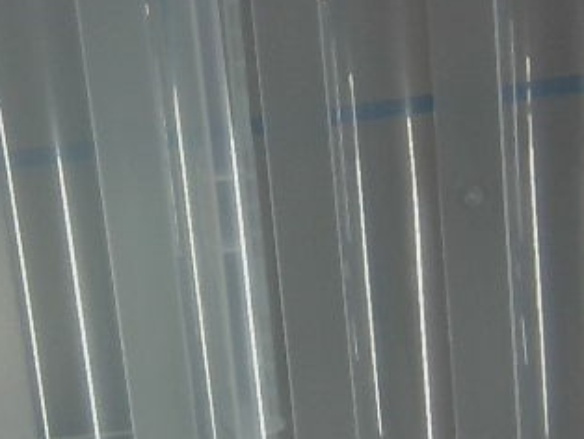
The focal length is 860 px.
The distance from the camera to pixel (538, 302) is 20.6in.
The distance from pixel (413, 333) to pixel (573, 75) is 6.9in.
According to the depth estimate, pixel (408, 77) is 19.4in from the camera.
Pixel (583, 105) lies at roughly 19.9in from the camera.
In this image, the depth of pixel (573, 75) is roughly 19.8in.
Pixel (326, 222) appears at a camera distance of 19.8in.
